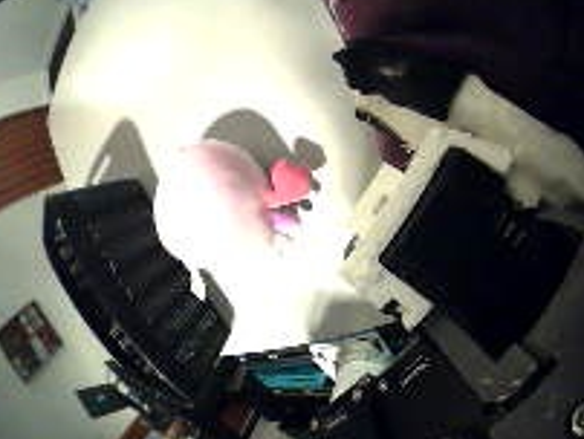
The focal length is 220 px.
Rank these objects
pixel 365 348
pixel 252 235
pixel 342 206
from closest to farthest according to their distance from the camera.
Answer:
1. pixel 252 235
2. pixel 342 206
3. pixel 365 348

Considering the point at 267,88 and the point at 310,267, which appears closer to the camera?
the point at 267,88

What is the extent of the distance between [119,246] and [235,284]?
0.164 m

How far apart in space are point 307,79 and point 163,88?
186mm

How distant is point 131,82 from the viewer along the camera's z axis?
0.239 metres

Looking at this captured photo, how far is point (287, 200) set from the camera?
169mm

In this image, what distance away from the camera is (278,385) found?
1.488 ft

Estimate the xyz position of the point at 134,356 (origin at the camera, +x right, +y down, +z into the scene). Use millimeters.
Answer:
(-371, 311, 379)

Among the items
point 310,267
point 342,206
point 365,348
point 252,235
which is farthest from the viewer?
point 365,348

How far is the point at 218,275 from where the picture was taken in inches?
11.88

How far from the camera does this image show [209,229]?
0.157m

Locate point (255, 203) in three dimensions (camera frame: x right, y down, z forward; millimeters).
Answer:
(-27, -12, 164)

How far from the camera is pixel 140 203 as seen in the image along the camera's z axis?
0.281 meters

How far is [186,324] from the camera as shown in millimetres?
278

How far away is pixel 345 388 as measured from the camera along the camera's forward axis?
10.52 inches

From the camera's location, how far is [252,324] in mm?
318

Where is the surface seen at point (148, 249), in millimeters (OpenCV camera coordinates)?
(-201, 40, 272)

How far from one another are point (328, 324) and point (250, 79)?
0.300 metres

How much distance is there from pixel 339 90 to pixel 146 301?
0.322 meters

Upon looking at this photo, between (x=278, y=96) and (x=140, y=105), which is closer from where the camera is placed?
(x=278, y=96)

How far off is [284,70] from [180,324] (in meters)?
0.335

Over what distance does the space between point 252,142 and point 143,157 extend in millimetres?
188

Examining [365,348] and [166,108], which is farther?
[365,348]
